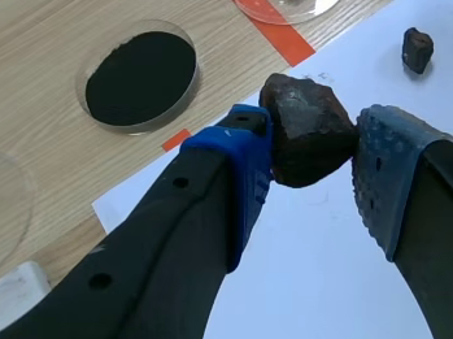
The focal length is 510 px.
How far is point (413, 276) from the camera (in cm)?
11.9
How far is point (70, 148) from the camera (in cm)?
35.0
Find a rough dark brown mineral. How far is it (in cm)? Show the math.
Pixel: (316, 134)
Opposite edges: (301, 79), (320, 178)
Span in pixels = √((320 − 301)² + (178 − 79)²) = 101 px
True span ≈ 2.9 cm
Depth = focal length × true span / span in pixels = 510 × 2.9 / 101 = 14.6 cm
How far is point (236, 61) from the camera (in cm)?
35.9
